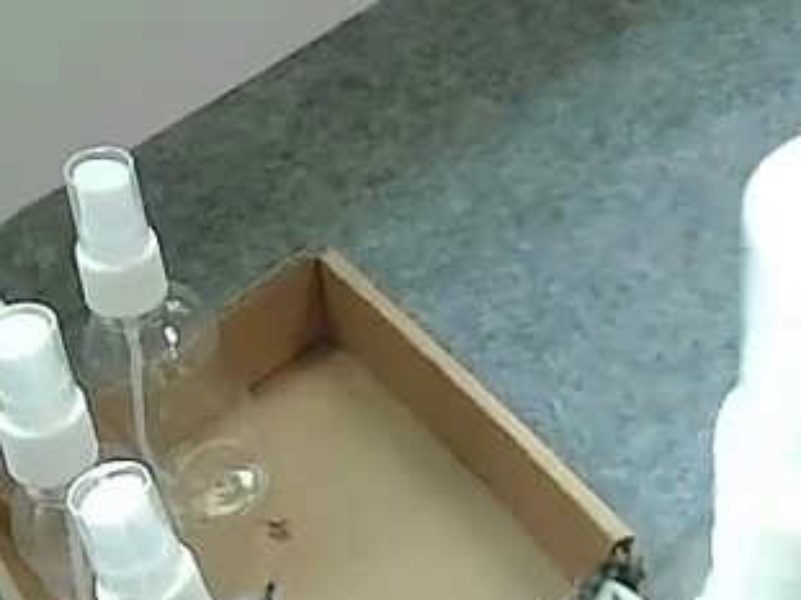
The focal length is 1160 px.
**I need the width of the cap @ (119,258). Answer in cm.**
I'd say 1.9 centimetres.

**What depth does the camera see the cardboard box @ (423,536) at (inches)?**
Somewhere near 14.1 inches.

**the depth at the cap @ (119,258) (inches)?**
I'd estimate 12.8 inches.

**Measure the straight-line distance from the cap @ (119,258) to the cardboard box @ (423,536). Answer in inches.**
Best guess: 4.9 inches.

